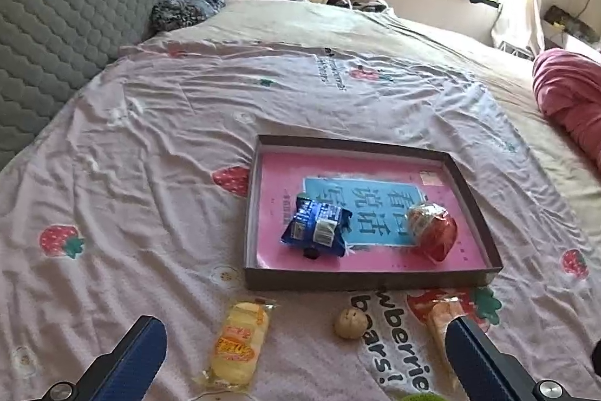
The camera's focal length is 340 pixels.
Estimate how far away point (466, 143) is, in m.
0.564
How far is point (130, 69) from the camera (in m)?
0.626
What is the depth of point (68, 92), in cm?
58.9
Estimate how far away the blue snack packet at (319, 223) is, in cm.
40.2
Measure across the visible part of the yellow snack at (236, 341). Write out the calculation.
Actual span ≈ 3.7 cm
Opposite edges: (218, 336), (260, 349)
Apparent span = √((260 - 218)² + (349 - 336)²) = 44 px
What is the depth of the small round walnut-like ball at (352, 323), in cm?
33.0
